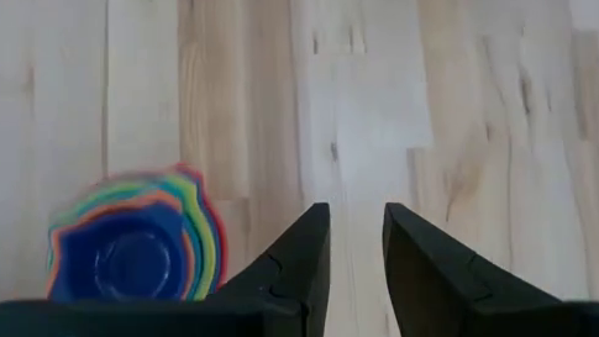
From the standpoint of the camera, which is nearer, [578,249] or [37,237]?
[37,237]

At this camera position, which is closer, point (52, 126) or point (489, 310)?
point (489, 310)

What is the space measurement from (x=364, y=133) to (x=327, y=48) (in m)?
0.07

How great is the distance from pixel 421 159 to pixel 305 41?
118mm

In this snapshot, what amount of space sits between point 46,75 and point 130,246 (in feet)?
0.47

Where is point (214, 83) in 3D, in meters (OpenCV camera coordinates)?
(-0.057, -0.058, 0.271)

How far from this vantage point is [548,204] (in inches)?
11.39

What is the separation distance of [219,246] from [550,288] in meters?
0.24

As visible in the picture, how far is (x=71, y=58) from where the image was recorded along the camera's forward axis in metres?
0.26

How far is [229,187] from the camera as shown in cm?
26.5

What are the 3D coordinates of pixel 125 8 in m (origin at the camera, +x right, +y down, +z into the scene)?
(-0.117, -0.108, 0.270)

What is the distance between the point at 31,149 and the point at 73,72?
0.06m

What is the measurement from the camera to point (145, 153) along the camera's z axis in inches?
10.28

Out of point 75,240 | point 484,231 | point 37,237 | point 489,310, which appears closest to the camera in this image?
point 489,310

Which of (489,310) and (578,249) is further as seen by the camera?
(578,249)

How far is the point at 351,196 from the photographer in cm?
27.3

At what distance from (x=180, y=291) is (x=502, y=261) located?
218mm

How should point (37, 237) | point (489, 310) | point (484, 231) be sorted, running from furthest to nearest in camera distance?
point (484, 231), point (37, 237), point (489, 310)

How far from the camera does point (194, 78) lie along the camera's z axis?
0.886 ft

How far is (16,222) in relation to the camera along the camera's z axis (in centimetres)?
24.8

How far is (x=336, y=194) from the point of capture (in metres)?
0.27

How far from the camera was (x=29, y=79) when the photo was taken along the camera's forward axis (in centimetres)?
25.8

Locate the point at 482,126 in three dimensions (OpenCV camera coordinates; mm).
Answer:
(136, -31, 291)
